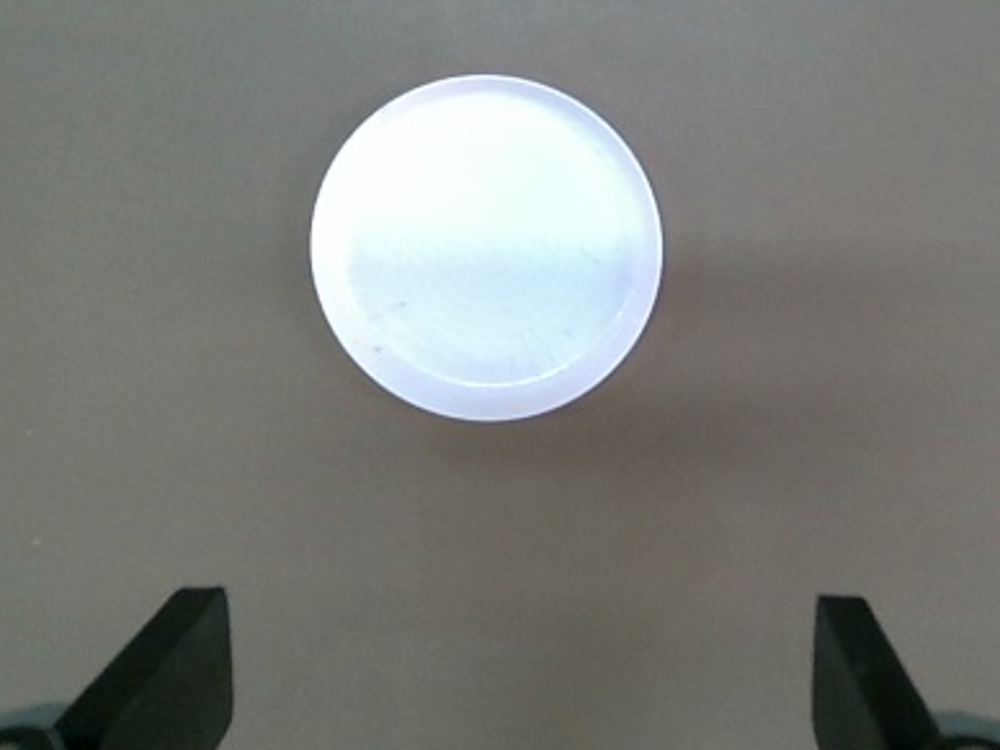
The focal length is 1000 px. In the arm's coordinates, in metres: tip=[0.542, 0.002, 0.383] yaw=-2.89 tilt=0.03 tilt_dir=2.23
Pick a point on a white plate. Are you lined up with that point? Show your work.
White plate: at (483, 228)
Going straight down, the gripper lands at: (561, 269)
Gap right in the image ≈ -0.042 m
Gap up in the image ≈ 0.023 m
Image right, in the arm's axes = (cos(yaw), sin(yaw)) = (cos(-2.89), sin(-2.89)) = (-0.969, -0.249)
Image up, in the arm's axes = (-sin(yaw), cos(yaw)) = (0.249, -0.969)
Move = gap right × image right + gap up × image up = -0.042 × (-0.969, -0.249) + 0.023 × (0.249, -0.969) = (0.046, -0.012) m
Target = tip + move = (0.542, 0.002) + (0.046, -0.012) = (0.588, -0.010) m
Distance to move = √(0.046² + (-0.012)²) = 0.048 m
Lined up (within 0.02 m)? 0.048 ≥ 0.02, so no
